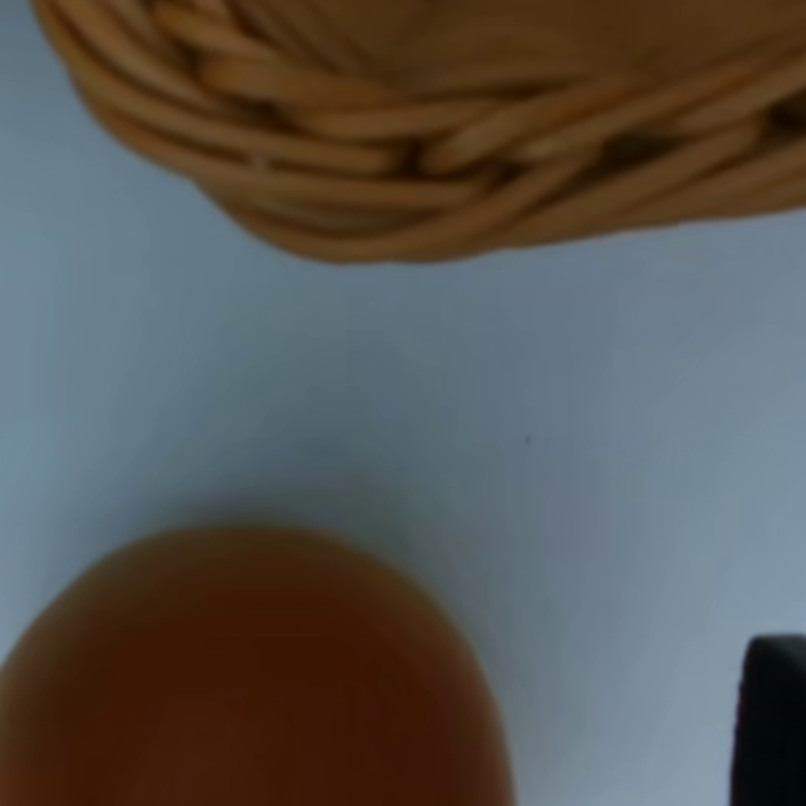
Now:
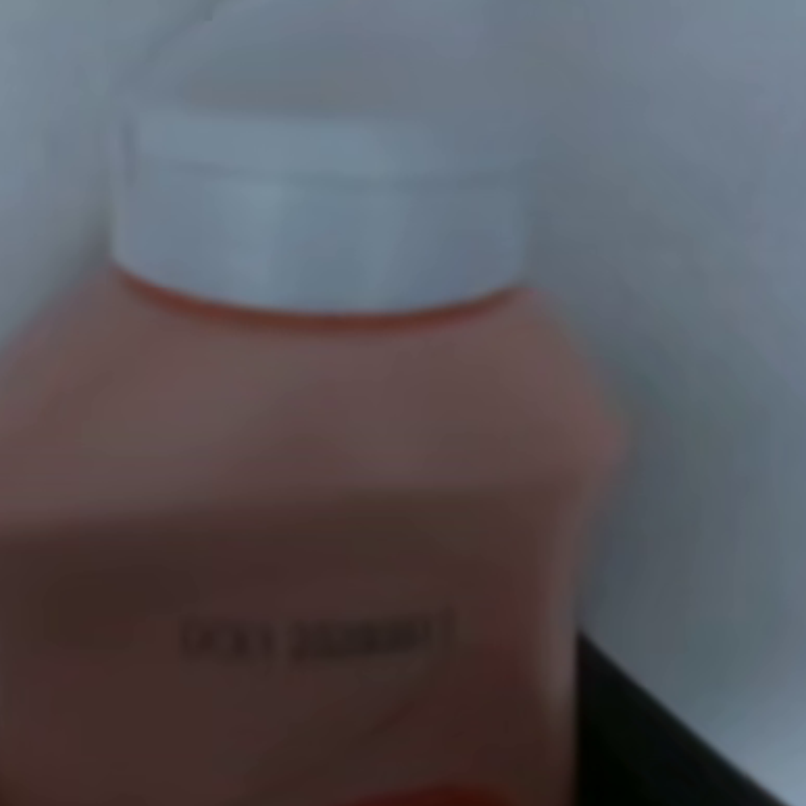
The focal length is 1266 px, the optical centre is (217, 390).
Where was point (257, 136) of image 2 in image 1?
out of view
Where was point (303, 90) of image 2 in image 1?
out of view
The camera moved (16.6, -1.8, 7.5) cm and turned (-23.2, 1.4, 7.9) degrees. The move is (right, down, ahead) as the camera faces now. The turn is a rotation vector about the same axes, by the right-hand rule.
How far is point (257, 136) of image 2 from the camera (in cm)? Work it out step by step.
Match in image 1: out of view, so can't triangulate
Depth by eye ≈ 10.5 cm
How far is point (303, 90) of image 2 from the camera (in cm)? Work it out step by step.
Match in image 1: out of view, so can't triangulate
Depth by eye ≈ 10.6 cm
